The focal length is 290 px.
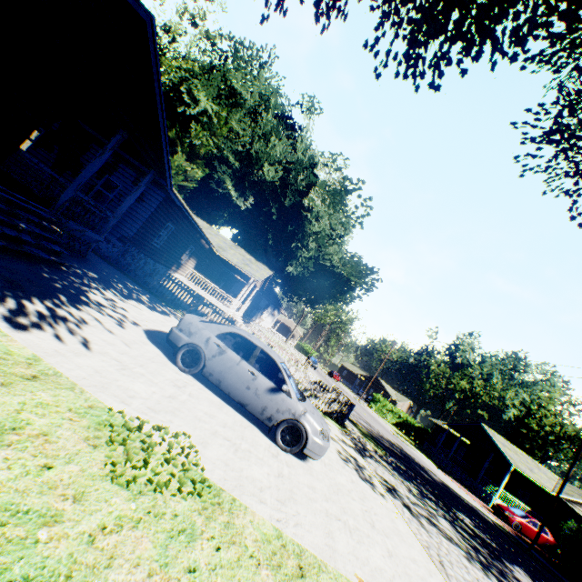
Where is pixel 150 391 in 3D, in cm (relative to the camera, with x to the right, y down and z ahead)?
(-248, 178, 514)

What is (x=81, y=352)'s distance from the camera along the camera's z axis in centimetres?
483

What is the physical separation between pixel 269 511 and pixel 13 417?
3.37 metres

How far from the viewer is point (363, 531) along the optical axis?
5551 millimetres

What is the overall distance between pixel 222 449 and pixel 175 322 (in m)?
7.88

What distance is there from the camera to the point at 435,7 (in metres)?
8.43

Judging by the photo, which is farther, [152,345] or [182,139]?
[182,139]

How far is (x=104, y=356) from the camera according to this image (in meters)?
5.23

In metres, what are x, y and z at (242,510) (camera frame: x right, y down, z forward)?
(-0.64, 2.88, 3.82)

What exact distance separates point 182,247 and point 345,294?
18.0 m

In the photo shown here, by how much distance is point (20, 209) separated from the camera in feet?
26.7

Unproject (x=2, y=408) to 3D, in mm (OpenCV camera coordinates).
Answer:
(-2847, 1161, 2869)

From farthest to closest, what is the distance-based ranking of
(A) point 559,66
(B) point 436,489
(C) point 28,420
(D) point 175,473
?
(B) point 436,489
(A) point 559,66
(D) point 175,473
(C) point 28,420

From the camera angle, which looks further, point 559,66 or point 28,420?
point 559,66

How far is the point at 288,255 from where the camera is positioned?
3009cm

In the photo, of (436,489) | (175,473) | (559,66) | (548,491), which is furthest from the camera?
(548,491)

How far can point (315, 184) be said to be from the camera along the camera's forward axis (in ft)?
107

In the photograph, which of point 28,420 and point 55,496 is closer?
point 55,496

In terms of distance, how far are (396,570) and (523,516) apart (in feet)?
93.2

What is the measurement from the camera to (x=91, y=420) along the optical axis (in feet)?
11.6

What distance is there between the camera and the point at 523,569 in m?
11.7

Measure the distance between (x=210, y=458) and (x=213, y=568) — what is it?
1.74 m

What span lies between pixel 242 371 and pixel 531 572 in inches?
624
